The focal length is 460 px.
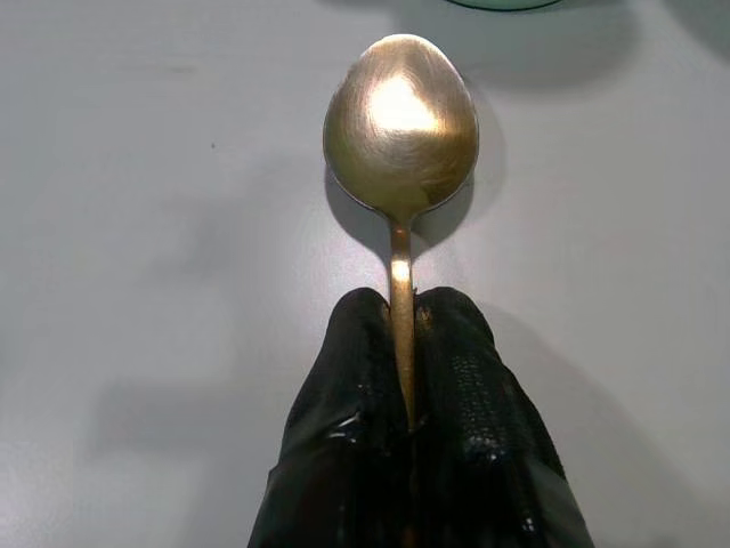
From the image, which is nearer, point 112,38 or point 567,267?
point 567,267

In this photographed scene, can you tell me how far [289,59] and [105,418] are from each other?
114 millimetres

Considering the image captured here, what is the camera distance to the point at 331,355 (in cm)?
7.4

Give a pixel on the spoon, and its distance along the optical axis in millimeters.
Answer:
(399,126), 113 millimeters

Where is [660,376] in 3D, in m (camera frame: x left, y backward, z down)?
(-0.069, -0.107, 0.024)

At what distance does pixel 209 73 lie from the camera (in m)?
0.146

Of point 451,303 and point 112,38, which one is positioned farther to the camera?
point 112,38

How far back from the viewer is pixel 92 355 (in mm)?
116

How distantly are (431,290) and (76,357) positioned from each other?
89mm

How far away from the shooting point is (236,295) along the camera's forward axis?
11.8cm

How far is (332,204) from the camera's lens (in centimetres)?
12.6

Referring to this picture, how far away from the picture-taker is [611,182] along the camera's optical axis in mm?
127

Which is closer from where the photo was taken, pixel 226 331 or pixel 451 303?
pixel 451 303

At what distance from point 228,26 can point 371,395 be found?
0.138m

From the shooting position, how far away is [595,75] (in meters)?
0.142

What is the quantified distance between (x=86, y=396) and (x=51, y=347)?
0.056 feet

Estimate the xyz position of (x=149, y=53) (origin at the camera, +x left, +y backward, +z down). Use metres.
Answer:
(0.069, -0.151, -0.071)

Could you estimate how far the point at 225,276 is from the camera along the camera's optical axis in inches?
4.74
